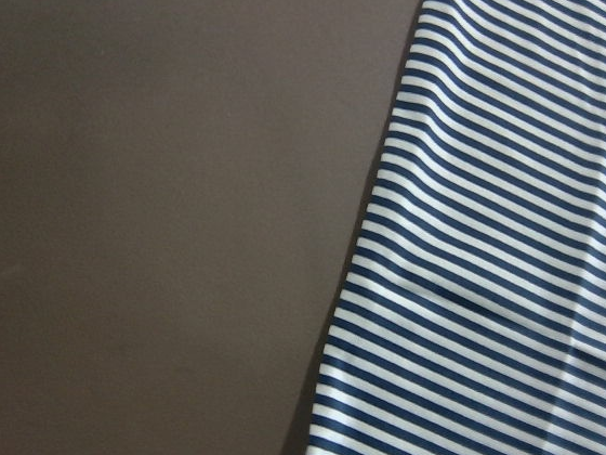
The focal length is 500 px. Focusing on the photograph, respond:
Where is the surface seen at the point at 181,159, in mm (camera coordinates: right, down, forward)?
(-42, -23, 172)

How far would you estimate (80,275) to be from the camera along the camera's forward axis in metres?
0.162

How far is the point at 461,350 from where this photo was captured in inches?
7.02

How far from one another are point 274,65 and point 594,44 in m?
0.133

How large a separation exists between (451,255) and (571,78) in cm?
9.1

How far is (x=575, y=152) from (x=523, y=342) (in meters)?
0.078

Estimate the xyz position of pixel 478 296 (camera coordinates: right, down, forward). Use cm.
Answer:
(6.3, 2.5, 18.3)

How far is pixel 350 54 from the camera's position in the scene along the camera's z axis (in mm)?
187

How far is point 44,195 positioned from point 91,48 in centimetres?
5.3

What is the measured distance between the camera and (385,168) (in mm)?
182

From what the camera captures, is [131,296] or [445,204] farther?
[445,204]

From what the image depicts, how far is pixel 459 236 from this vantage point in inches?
7.31

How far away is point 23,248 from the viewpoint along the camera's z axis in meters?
0.161

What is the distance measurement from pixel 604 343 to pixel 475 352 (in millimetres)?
51

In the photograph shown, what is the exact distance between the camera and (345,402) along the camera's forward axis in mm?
168

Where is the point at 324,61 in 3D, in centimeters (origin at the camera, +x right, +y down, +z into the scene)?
(0.8, -6.1, 18.5)

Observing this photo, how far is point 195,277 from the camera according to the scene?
16.7 centimetres

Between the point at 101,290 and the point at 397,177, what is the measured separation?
109 mm

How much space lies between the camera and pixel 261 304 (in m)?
0.169

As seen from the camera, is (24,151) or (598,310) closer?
(24,151)
